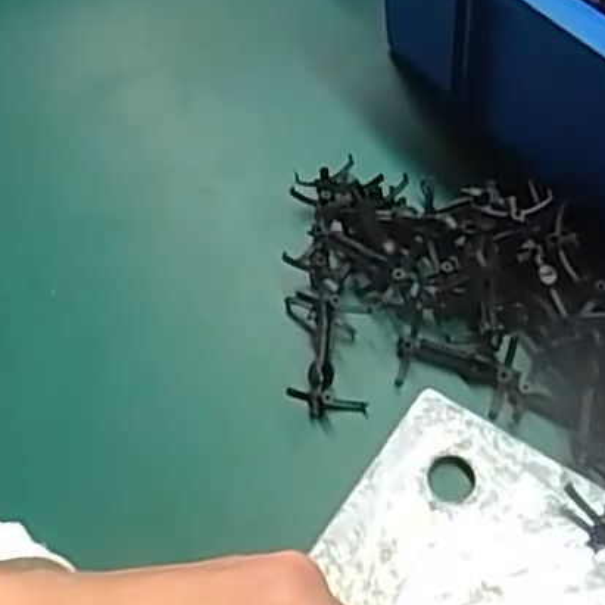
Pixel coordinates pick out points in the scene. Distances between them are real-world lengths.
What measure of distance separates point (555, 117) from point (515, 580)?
0.664 feet

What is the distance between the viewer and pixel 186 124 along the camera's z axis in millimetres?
475

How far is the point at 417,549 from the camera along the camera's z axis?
34.1cm

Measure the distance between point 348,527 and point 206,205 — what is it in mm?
176

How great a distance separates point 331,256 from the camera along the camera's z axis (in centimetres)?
41.1

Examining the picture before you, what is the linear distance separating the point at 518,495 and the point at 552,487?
13 millimetres

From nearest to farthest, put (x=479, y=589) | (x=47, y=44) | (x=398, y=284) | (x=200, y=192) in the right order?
(x=479, y=589)
(x=398, y=284)
(x=200, y=192)
(x=47, y=44)

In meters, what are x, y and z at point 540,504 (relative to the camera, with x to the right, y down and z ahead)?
(0.088, 0.073, 0.345)

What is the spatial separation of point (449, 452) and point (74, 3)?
1.235ft

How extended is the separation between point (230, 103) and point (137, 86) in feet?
0.184

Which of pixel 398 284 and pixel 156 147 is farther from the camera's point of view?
pixel 156 147

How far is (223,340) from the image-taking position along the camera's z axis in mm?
403

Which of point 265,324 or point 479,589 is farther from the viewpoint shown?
point 265,324

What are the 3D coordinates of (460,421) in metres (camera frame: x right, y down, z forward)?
(0.062, 0.046, 0.366)

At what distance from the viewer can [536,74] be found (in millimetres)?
398

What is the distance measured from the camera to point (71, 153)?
474 mm

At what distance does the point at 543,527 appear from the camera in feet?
1.118

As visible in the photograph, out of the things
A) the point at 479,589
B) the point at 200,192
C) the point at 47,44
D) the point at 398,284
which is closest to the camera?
the point at 479,589

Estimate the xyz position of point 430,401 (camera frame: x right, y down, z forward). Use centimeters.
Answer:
(5.2, 3.9, 37.2)

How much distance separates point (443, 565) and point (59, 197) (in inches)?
10.11

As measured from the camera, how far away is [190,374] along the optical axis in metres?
0.395

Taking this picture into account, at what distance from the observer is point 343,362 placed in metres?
0.395

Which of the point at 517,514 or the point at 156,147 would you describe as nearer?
the point at 517,514
